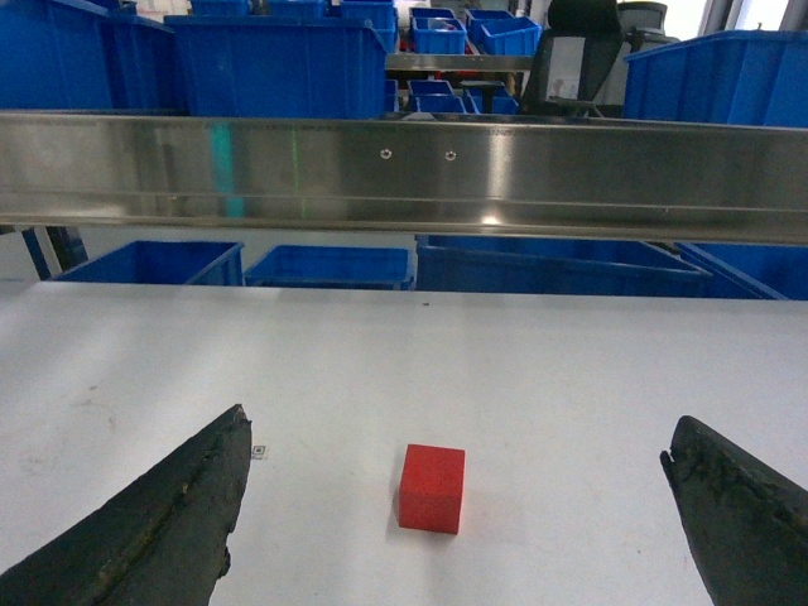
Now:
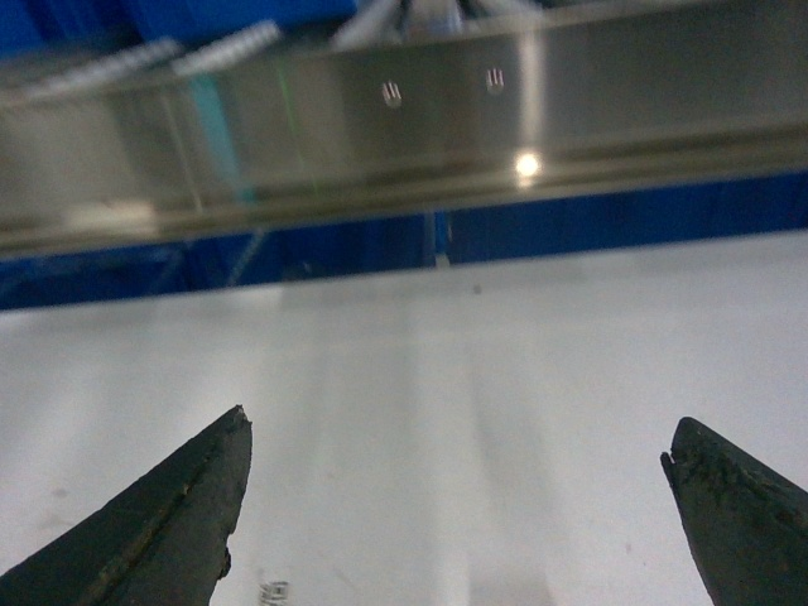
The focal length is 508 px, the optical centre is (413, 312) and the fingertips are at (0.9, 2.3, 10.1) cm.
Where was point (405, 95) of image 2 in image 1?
[395, 157]
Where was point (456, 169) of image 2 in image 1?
[431, 212]
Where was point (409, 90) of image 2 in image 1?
[398, 154]
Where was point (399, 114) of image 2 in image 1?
[389, 168]
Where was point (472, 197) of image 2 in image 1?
[439, 232]
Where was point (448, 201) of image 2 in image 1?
[418, 232]
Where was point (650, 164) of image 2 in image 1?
[591, 228]
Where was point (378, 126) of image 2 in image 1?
[366, 174]
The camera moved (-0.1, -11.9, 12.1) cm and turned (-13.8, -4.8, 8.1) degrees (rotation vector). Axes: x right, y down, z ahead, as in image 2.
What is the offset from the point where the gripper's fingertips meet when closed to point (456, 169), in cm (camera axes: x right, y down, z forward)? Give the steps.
Match in image 1: (431, 212)
Lens distortion: small
Corrected for the turn = (431, 212) rotated by (13.8, 4.8, -8.1) degrees = (452, 70)
Disparity in y = 70 - 169 = -99 px
Pixels from centre = 70 - 312 = -242 px
Depth = (focal length * move down - pixels from centre * move ahead) / disparity = (508 * (-11.9) - (-242) * 12.1) / (-99) = (-6045.2 - (-2928.2)) / (-99) = -3117 / (-99) = 31.5 cm
Right of the camera = (x - centre x) * depth / focal length = (456 - 413) * 31.5 / 508 = 2.7 cm
Down from the camera = (y - centre y) * depth / focal length = (169 - 312) * 31.5 / 508 = -8.9 cm
Offset = (right, down, depth) - fingertips = (2.7, -8.9, 31.5) - (0.9, 2.3, 10.1) = (1.8, -11.2, 21.4) cm
Between the fingers? no
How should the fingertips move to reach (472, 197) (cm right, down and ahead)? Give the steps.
Match in image 1: (439, 232)
Lens distortion: small
Corrected for the turn = (439, 232) rotated by (13.8, 4.8, -8.1) degrees = (464, 92)
Disparity in y = 92 - 197 = -105 px
Pixels from centre = 92 - 312 = -220 px
Depth = (focal length * move down - pixels from centre * move ahead) / disparity = (508 * (-11.9) - (-220) * 12.1) / (-105) = (-6045.2 - (-2662)) / (-105) = -3383.2 / (-105) = 32.2 cm
Right of the camera = (x - centre x) * depth / focal length = (472 - 413) * 32.2 / 508 = 3.7 cm
Down from the camera = (y - centre y) * depth / focal length = (197 - 312) * 32.2 / 508 = -7.3 cm
Offset = (right, down, depth) - fingertips = (3.7, -7.3, 32.2) - (0.9, 2.3, 10.1) = (2.8, -9.6, 22.1) cm
Between the fingers? no
